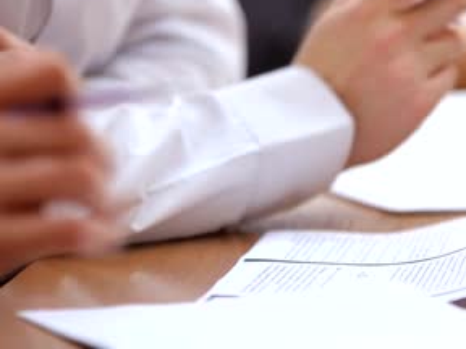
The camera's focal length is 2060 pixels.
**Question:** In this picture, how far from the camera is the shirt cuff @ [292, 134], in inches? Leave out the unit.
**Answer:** 55.1

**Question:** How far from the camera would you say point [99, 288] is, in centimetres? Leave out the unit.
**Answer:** 125.1

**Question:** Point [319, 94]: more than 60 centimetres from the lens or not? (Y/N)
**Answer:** Y.

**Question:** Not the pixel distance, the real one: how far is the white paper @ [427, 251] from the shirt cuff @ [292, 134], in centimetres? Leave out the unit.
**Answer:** 15.6

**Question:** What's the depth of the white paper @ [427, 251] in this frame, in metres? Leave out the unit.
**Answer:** 1.294

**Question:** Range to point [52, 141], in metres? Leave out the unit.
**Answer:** 0.989

